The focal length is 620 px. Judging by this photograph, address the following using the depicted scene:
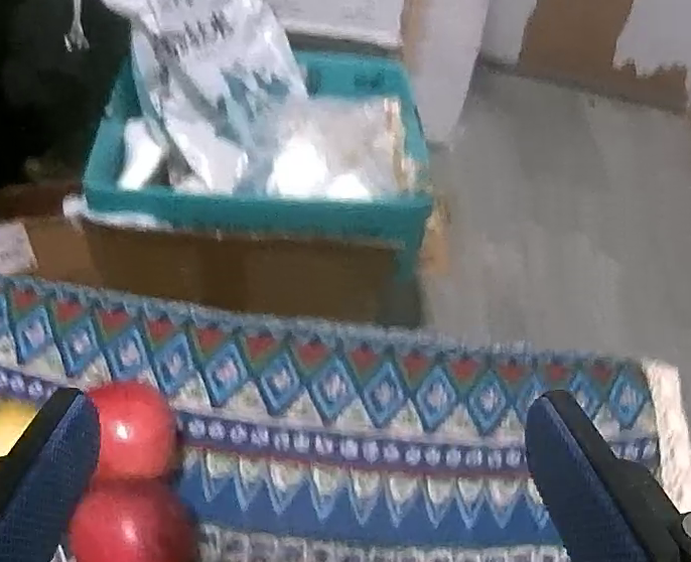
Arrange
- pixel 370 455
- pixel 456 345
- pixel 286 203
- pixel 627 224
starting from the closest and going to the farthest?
pixel 370 455 < pixel 456 345 < pixel 286 203 < pixel 627 224

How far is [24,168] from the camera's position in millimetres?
911

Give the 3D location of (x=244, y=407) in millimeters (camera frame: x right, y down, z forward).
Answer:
(-67, 85, 408)

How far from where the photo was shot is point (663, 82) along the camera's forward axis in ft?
5.348

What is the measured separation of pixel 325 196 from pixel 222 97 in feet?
0.485

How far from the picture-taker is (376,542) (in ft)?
1.199

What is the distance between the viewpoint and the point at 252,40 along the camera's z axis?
0.672 metres

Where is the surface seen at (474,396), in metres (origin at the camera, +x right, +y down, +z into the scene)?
(0.091, 0.081, 0.425)

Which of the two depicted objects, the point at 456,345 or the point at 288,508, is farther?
the point at 456,345

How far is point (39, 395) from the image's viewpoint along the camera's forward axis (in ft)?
1.269

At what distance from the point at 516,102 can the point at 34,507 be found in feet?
5.312

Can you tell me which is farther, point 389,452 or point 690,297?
point 690,297

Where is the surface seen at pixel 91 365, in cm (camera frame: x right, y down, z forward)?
(-17.7, 6.1, 40.7)

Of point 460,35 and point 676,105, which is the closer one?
point 460,35

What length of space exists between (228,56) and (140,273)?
0.257 m

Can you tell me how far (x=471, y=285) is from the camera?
1057mm

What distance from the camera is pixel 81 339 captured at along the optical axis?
41.3cm

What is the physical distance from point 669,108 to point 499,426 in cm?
165.9

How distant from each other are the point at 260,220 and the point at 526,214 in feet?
2.520

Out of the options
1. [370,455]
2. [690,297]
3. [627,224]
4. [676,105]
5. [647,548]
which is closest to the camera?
[647,548]

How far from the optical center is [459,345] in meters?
0.448

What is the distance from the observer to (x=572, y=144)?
143.7 cm

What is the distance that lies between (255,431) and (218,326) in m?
0.080
